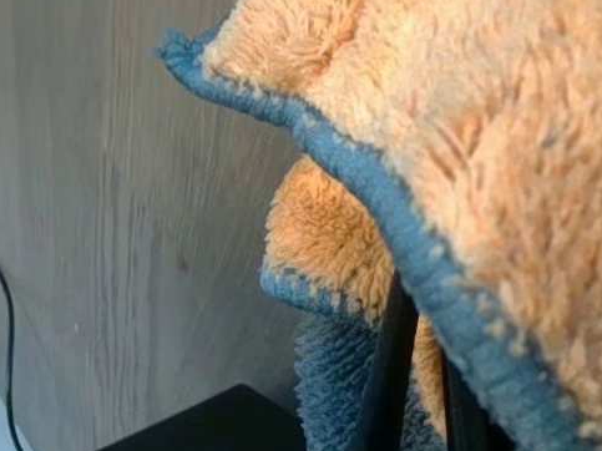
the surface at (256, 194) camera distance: 17 inches
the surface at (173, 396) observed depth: 25 inches
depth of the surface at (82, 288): 28 inches
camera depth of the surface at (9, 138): 29 inches
